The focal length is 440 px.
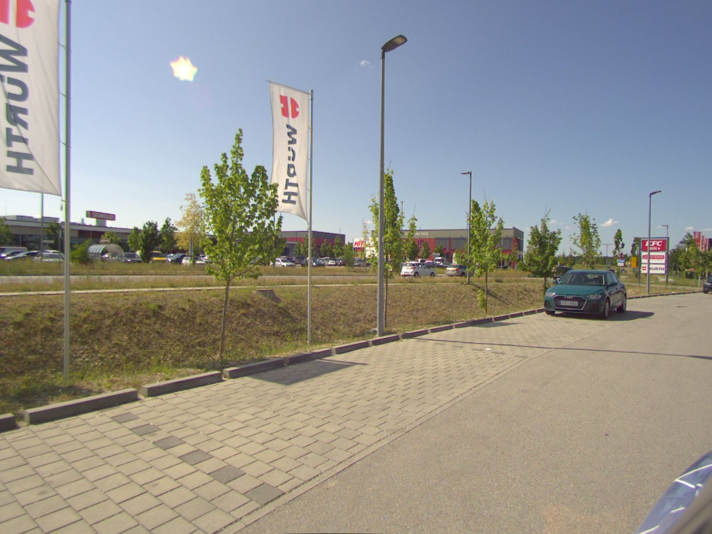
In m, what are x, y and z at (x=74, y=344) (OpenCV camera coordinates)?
(-6.61, 1.75, 10.10)

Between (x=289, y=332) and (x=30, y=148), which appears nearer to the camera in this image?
(x=30, y=148)

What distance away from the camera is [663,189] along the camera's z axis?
26.9 m

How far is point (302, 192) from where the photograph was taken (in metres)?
13.9

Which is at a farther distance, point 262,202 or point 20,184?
point 262,202

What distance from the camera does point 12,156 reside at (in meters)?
8.27

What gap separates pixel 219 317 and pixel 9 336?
206 inches

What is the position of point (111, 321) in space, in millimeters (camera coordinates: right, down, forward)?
(-6333, 1354, 11141)

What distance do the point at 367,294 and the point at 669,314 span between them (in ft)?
36.6

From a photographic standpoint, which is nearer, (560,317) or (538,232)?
(560,317)

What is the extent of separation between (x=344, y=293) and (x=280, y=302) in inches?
181

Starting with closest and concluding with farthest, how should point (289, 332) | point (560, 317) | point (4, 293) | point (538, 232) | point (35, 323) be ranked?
1. point (35, 323)
2. point (4, 293)
3. point (560, 317)
4. point (289, 332)
5. point (538, 232)

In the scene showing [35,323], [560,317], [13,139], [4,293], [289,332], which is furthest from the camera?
[289,332]

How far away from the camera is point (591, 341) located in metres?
9.08

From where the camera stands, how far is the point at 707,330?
10766 mm

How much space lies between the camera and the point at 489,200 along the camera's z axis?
2160 centimetres

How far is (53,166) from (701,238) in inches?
2641

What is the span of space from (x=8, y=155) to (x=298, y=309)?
959 cm

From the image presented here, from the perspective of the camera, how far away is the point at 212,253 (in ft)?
33.1

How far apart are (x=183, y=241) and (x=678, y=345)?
38.4 meters

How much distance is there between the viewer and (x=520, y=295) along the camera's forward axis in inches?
1191

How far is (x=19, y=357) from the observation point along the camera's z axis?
356 inches

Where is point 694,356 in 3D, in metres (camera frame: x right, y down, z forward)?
(5.58, 1.43, 7.60)
